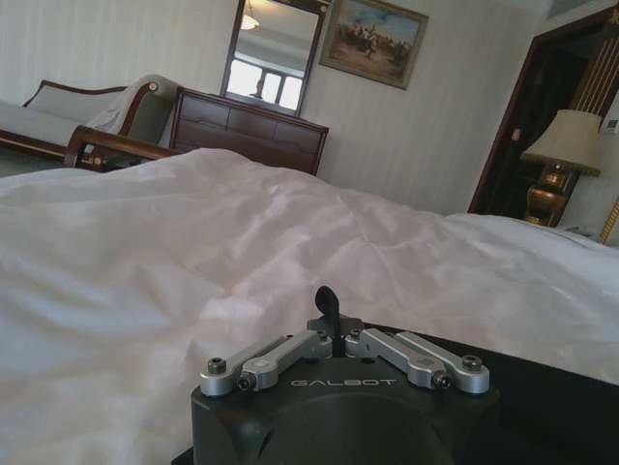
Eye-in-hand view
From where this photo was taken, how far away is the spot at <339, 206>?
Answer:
0.91 m
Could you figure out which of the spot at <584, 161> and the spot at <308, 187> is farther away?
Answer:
The spot at <584, 161>
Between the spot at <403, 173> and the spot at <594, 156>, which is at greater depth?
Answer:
The spot at <403, 173>
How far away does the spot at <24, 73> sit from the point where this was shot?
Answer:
3.10 m
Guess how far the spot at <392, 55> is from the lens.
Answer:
3.28 m
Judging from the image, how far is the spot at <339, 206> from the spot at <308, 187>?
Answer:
0.20 m
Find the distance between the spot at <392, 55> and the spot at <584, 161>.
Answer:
1.81 m
